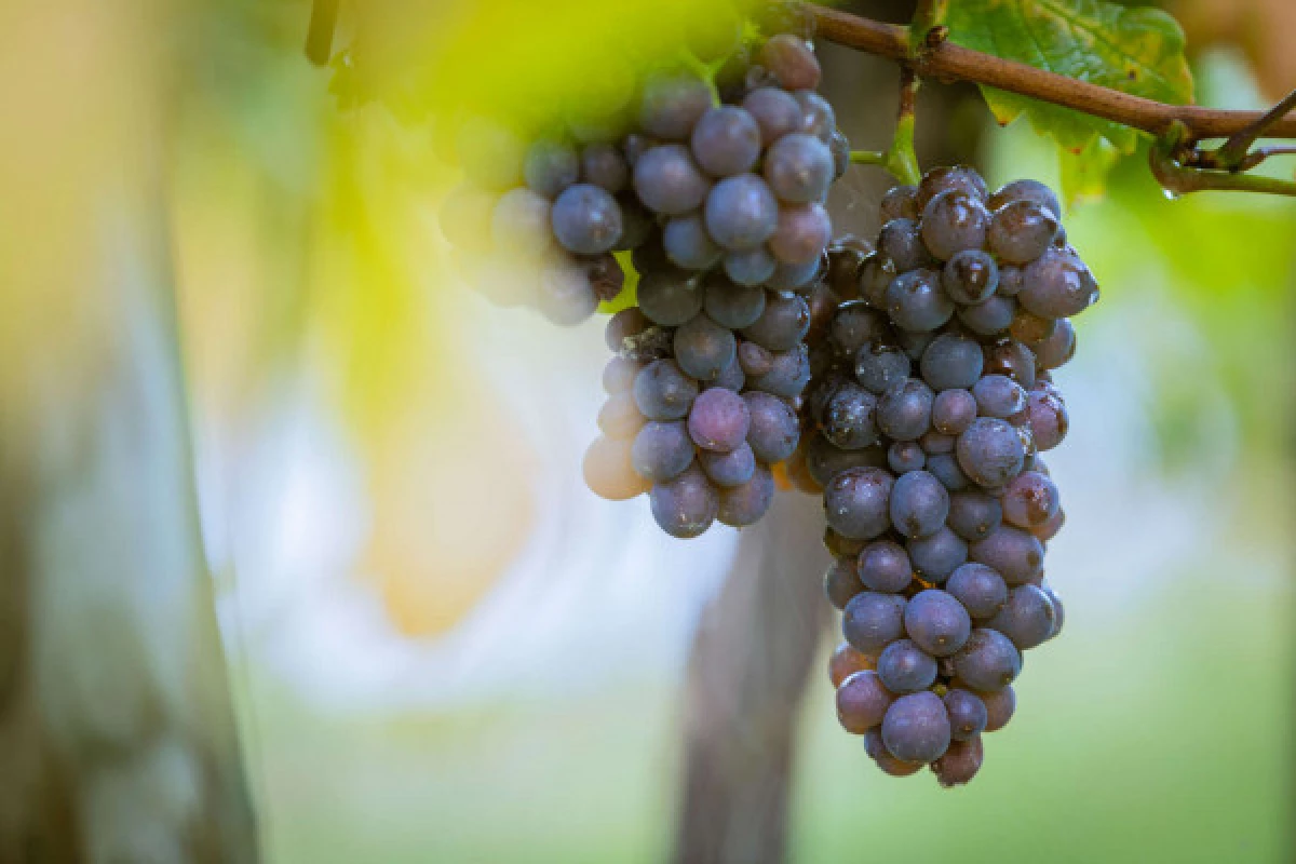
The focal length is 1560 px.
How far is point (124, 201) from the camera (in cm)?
42.9
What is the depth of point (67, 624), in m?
0.422
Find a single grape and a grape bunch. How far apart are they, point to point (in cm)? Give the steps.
Single grape: at (1057, 285), depth ≈ 37.7 cm
Grape bunch: at (941, 462), depth ≈ 39.0 cm
Gap in the image plane ≈ 5.0 cm
Depth gap = 39.0 - 37.7 = 1.3 cm
Distance = √(gap in the image plane² + depth gap²) = √(5.0² + 1.3²) = 5.2 cm
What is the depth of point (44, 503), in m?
0.418
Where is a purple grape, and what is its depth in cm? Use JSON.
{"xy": [670, 180], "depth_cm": 33.4}
